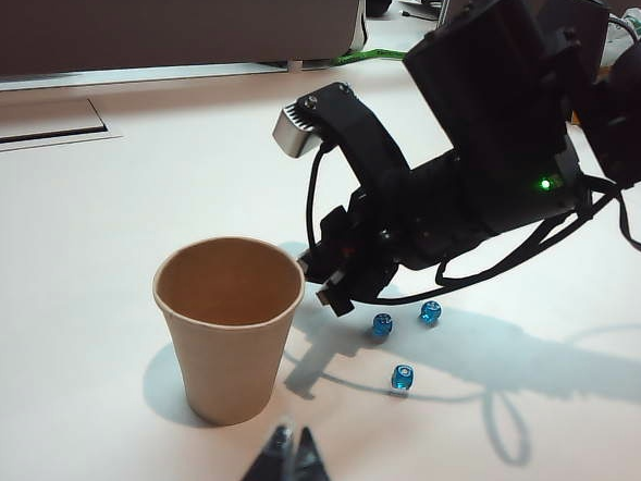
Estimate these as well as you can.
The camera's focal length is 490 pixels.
Q1. the camera and the spot at pixel column 399, row 324 less than 20 cm apart?
A1. No.

Q2. What's the z-distance of the spot at pixel column 564, row 453 from the camera, in cm?
A2. 30.4 cm.

Q3. What's the camera's distance to the spot at pixel column 463, row 26, in cm?
A3. 21.2 cm.

Q4. Measure how far the spot at pixel column 124, row 172 and the spot at pixel column 399, row 324 are from each other. Measure in cm.
A4. 31.5 cm.

